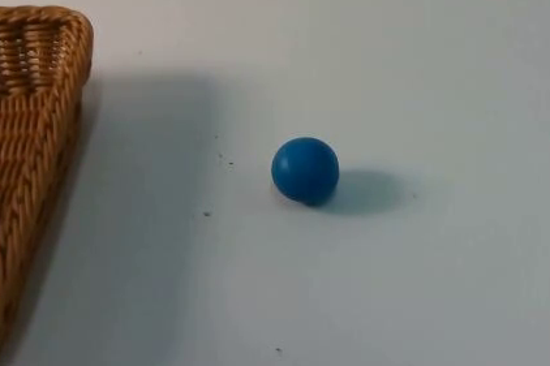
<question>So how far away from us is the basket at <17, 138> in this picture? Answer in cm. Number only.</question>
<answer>55.4</answer>
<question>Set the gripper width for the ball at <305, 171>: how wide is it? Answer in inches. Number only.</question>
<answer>1.7</answer>
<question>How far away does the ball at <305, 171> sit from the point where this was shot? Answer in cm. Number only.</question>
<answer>49.3</answer>
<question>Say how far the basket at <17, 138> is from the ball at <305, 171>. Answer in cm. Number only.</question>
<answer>21.5</answer>
